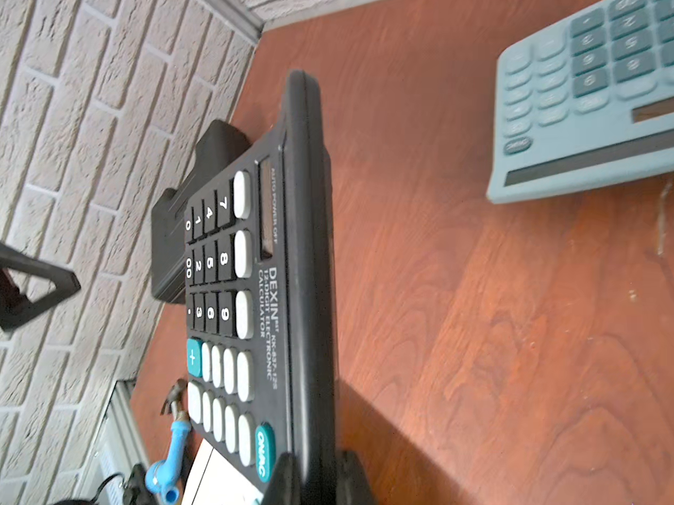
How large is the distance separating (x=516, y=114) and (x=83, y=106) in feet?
2.07

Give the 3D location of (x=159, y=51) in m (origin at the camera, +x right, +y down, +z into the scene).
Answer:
(-0.312, -0.327, 0.626)

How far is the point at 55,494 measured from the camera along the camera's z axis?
690mm

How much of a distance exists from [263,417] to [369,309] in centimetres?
25.0

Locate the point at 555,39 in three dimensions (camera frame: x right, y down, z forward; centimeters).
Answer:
(16.0, -14.6, 28.0)

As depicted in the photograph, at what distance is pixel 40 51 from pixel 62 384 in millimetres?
538

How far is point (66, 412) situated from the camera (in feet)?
2.19

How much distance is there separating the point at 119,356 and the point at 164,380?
0.19 metres

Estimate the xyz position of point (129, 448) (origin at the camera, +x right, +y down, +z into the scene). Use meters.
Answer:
(-0.376, 0.331, 0.612)

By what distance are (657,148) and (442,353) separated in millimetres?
176

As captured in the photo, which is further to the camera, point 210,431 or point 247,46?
point 247,46

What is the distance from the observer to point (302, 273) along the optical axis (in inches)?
3.22

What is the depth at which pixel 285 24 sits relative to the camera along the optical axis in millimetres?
603

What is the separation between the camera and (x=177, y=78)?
0.66m

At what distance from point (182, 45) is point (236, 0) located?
0.12m

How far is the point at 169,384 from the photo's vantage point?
1.877ft

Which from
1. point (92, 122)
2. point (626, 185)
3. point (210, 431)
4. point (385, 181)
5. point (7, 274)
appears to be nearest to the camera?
point (210, 431)

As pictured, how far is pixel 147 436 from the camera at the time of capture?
58.2 centimetres

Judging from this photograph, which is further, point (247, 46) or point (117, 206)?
point (247, 46)

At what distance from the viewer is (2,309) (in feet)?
0.85

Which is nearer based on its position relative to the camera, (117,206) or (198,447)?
(198,447)

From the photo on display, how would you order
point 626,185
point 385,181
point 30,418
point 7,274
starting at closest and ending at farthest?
point 626,185 < point 7,274 < point 385,181 < point 30,418

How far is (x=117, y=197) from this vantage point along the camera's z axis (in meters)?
0.64
